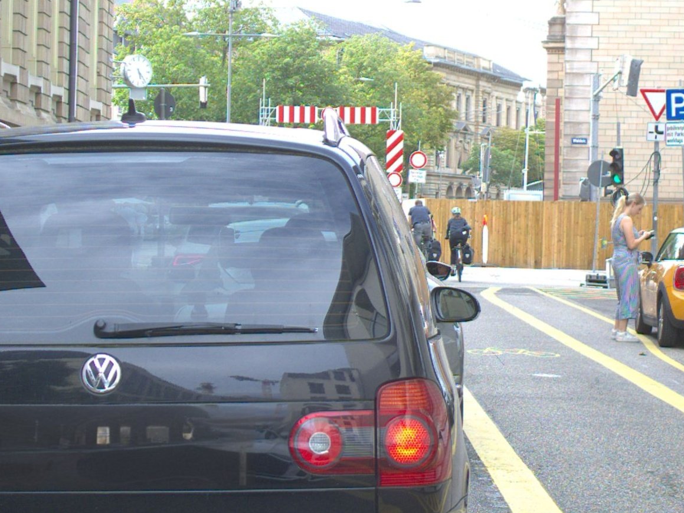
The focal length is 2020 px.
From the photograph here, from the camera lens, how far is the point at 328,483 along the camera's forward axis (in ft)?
15.6

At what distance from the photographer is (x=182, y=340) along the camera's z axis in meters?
7.75

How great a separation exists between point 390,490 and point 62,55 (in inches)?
1540

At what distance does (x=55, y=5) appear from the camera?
141 feet

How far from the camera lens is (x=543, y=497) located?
10.7 m

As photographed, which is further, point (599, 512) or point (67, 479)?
point (599, 512)

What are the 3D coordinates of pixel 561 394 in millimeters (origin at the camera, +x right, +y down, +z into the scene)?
(1832, 1144, 16889)

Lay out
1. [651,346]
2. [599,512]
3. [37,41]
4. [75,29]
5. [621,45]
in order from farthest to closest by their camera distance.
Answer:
1. [621,45]
2. [75,29]
3. [37,41]
4. [651,346]
5. [599,512]

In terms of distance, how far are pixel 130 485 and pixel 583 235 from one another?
55.1 metres

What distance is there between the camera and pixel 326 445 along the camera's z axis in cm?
479

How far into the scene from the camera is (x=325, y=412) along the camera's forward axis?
15.6 ft

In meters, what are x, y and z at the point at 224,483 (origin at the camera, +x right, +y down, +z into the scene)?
(-0.27, 0.51, 4.58)

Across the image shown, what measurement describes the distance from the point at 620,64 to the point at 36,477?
60.6 metres

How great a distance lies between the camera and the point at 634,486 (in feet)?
37.4

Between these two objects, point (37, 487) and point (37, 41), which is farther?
point (37, 41)

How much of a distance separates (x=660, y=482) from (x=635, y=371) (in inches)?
323

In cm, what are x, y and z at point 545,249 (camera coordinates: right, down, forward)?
(597, -20, 5950)

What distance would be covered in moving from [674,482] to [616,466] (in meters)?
0.64

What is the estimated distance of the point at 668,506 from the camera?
1054 centimetres

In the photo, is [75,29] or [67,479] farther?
[75,29]

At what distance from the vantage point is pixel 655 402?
1653cm

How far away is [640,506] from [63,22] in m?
33.9

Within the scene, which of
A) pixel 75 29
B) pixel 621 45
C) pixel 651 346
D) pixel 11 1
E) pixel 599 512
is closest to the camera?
pixel 599 512
